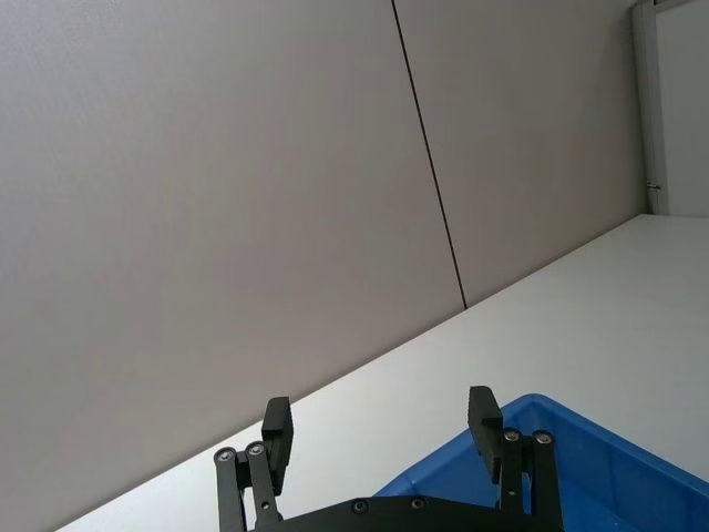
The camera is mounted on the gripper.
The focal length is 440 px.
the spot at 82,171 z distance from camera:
415 mm
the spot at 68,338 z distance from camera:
427 mm
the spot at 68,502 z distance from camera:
447 mm
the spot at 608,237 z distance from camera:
734 mm
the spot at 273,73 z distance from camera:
479 mm
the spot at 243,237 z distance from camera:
491 mm
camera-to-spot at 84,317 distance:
431 mm
